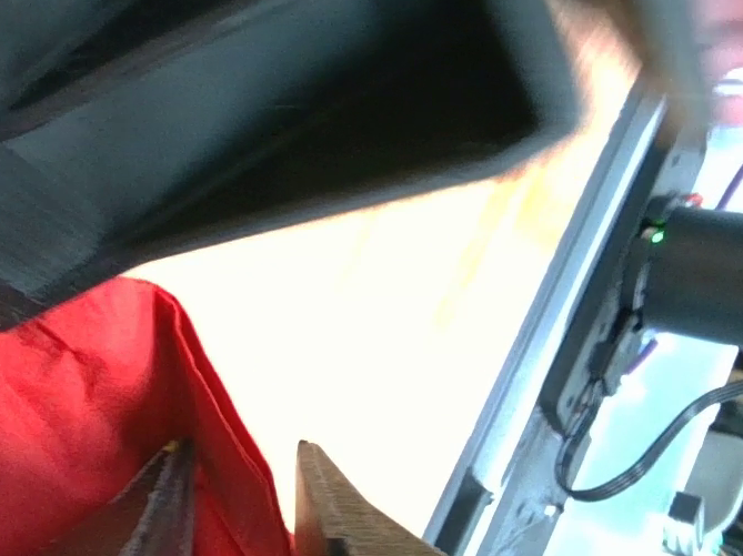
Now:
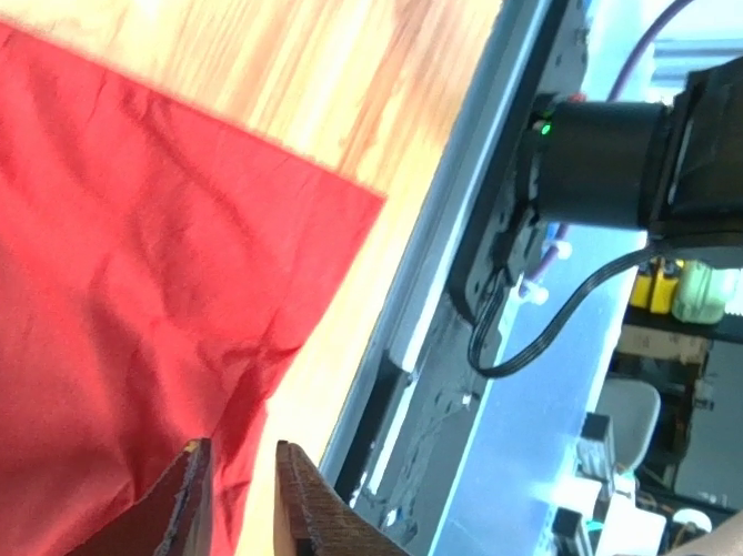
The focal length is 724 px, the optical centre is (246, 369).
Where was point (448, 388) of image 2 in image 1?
[531, 499]
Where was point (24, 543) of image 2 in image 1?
out of view
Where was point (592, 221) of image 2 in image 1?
[701, 334]
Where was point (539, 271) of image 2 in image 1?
[636, 365]
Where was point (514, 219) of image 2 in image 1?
[616, 328]
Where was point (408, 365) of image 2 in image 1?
[491, 483]
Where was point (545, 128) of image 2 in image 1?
[657, 236]
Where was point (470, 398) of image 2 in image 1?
[553, 510]
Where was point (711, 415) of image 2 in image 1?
out of view
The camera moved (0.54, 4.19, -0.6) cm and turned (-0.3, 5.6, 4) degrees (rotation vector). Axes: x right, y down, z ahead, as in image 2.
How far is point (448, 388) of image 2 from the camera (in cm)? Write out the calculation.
In image 1: (531, 499)
Lens distortion: small
Without the rotation = (531, 499) rotated by (0.3, -5.6, -4) degrees = (460, 474)
Shift in y = 474 - 388 = 86 px
Pixels from centre = 474 - 369 = 105 px
Depth = (focal length * move down - pixels from centre * move ahead) / shift = (724 * 4.19 - 105 * (-0.6)) / 86 = (3033.56 - (-63)) / 86 = 3096.56 / 86 = 36.0 cm
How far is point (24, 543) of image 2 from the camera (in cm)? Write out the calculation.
In image 1: out of view, so can't triangulate
Depth by eye ~ 15.5 cm
